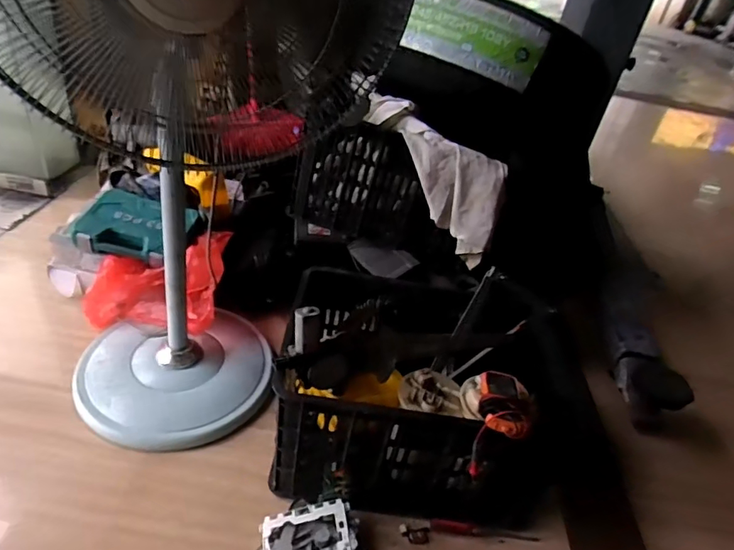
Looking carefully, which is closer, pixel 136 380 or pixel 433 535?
pixel 433 535

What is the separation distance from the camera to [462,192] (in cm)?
105.0

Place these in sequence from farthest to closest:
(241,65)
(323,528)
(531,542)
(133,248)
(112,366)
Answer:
(241,65) → (133,248) → (112,366) → (531,542) → (323,528)

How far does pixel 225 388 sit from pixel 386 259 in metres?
0.447

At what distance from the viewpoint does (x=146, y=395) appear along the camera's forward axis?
1.002m

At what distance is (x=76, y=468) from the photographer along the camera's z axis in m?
0.910

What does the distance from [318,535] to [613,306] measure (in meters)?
0.978

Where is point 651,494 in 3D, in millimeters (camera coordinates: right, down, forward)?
(712, 550, 1254)

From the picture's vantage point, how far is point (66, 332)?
1.287 metres

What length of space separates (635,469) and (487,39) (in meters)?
1.108

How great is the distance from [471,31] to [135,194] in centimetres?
91.7

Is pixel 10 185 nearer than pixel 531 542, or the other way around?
pixel 531 542

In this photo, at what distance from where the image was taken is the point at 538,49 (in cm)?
111.1

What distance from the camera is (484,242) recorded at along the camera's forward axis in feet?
3.521

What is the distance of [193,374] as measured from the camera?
41.51 inches

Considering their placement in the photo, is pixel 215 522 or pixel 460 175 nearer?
pixel 215 522

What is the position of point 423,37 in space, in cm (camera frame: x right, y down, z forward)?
(13.2, -55.1, 116.3)

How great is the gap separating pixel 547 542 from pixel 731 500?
1.769ft

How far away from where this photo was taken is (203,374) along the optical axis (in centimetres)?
106.0

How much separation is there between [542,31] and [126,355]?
3.720 feet

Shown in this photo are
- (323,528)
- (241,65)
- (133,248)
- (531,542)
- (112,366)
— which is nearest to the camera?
(323,528)

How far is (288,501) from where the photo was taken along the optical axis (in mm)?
899

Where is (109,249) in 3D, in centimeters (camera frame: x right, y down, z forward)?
(-60.0, -5.9, 116.7)
